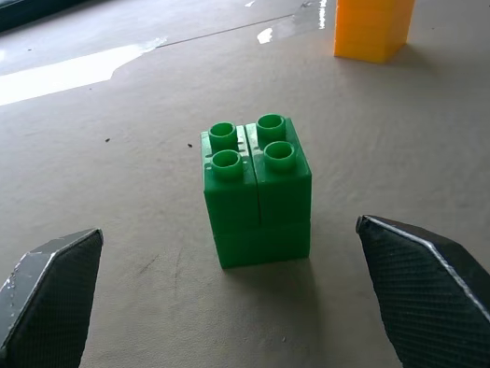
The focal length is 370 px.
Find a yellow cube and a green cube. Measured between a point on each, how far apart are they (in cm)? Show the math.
Yellow cube: pixel (372, 24), depth ~ 20.7 cm
Green cube: pixel (257, 191), depth ~ 11.3 cm
Difference in the image plane ~ 13.1 cm
Depth difference = 20.7 - 11.3 = 9.4 cm
Straight-line distance = sqrt(difference in the image plane**2 + depth difference**2) = sqrt(13.1**2 + 9.4**2) = 16.1 cm
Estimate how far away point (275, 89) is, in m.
0.220
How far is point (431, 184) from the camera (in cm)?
14.1
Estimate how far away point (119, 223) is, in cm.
16.8
